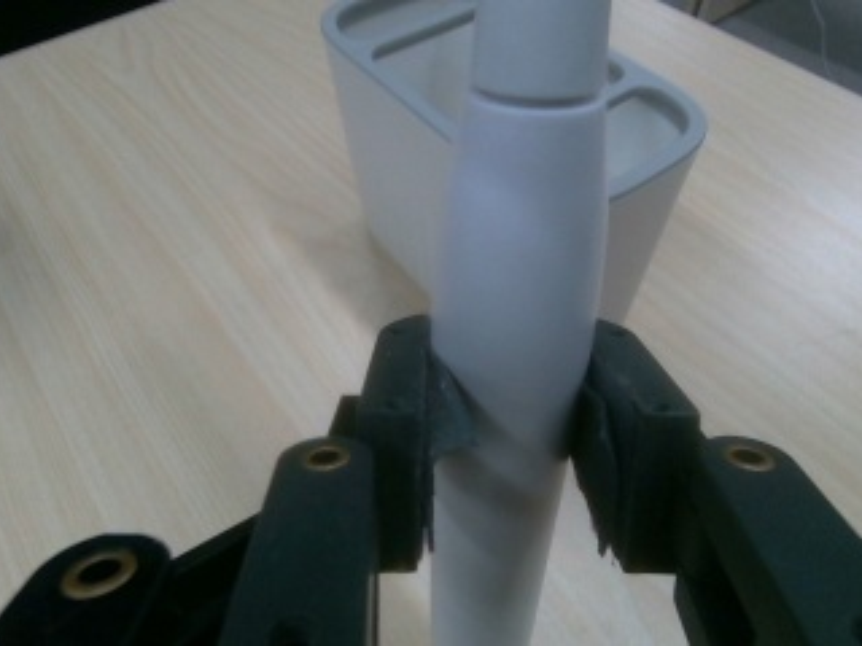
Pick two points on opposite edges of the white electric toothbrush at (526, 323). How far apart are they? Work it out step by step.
Real size ≈ 2.4 cm
Opposite edges: (432, 312), (592, 331)
Size in the image = √((592 − 432)² + (331 − 312)²) = 161 px
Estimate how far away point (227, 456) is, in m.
0.243
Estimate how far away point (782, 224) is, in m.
0.311
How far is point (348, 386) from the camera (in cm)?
26.1
